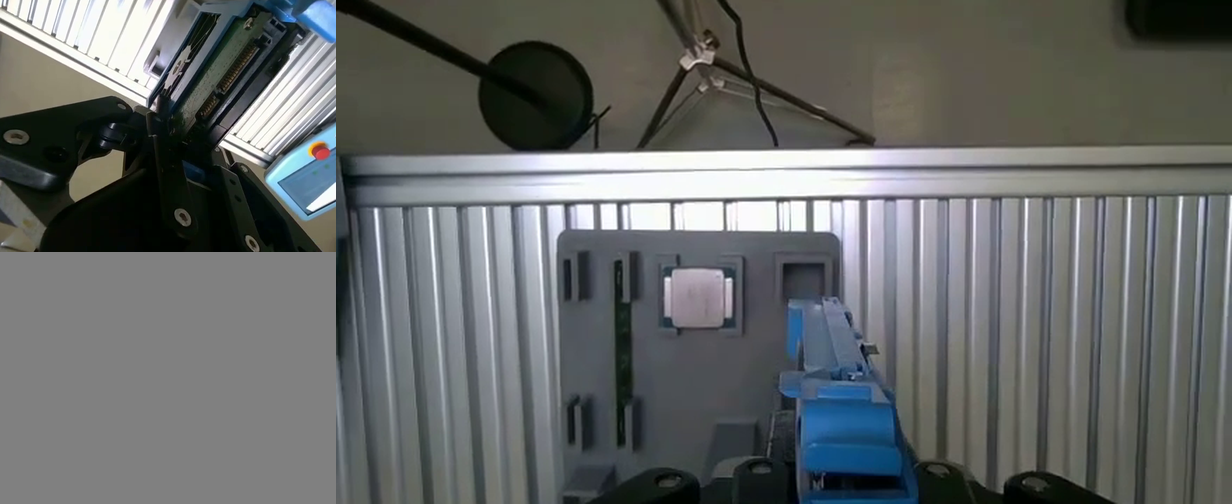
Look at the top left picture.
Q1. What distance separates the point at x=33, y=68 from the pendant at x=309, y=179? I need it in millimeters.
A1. My estimate is 1391 millimeters.

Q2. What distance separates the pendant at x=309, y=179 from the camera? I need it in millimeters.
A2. 482 millimeters, roughly.

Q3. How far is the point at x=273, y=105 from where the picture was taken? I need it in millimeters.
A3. Close to 423 millimeters.

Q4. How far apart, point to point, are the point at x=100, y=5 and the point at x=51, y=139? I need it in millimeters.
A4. That's roughly 345 millimeters.

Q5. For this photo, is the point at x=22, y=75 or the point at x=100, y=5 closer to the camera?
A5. The point at x=100, y=5, by the look of it.

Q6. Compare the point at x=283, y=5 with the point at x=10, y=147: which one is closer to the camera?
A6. It looks like the point at x=10, y=147 is nearer.

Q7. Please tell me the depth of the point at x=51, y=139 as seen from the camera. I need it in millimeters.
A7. It's roughly 74 millimeters from the lens.

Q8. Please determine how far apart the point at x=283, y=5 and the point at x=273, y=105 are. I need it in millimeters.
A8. About 367 millimeters, straight-line.

